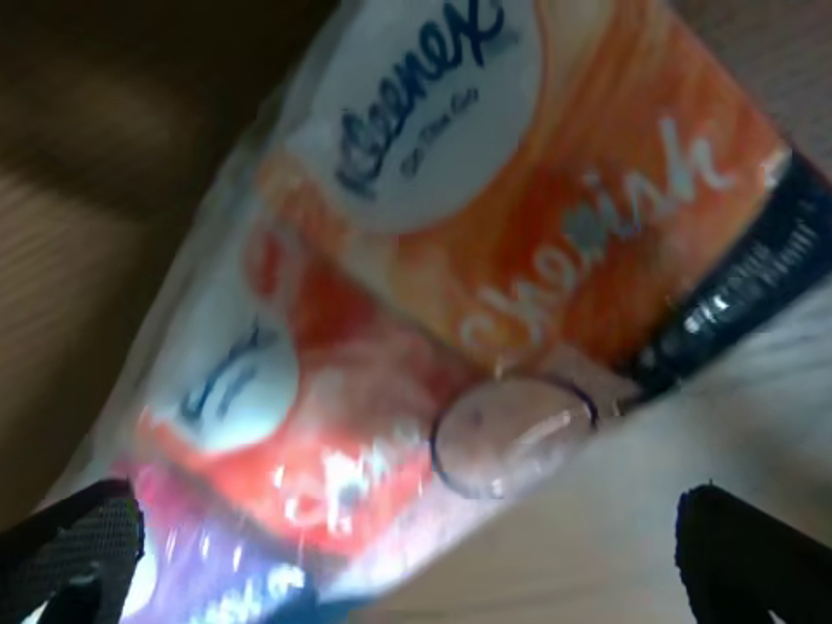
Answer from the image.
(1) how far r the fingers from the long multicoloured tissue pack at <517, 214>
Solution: around 5.4 cm
